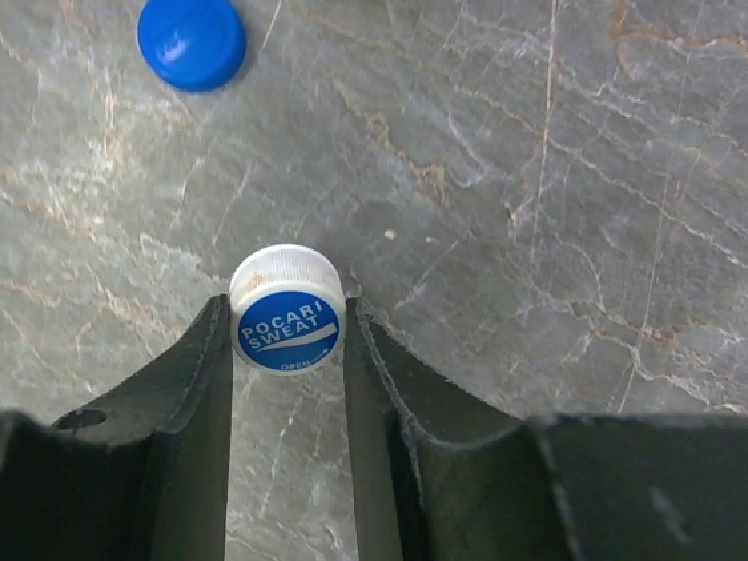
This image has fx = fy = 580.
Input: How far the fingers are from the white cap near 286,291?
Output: 2.2 cm
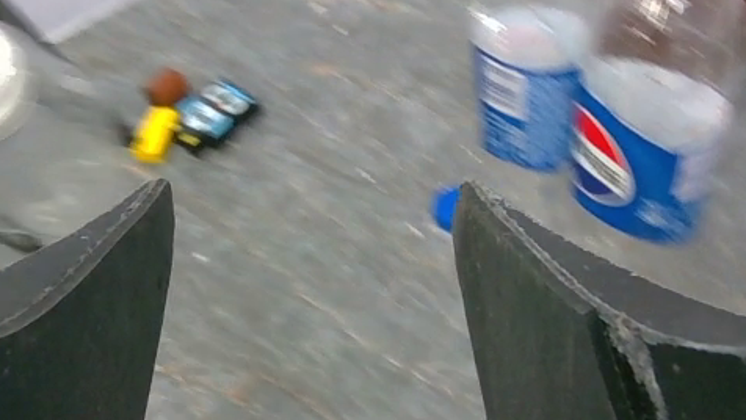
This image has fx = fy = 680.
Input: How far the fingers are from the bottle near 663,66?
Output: 18.5 cm
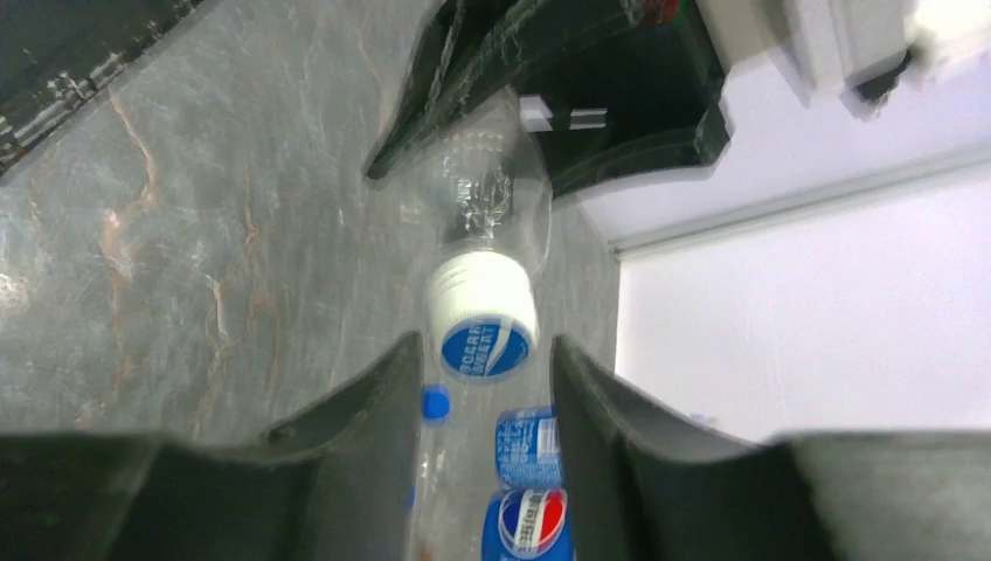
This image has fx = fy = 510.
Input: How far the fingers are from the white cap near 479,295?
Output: 2.3 cm
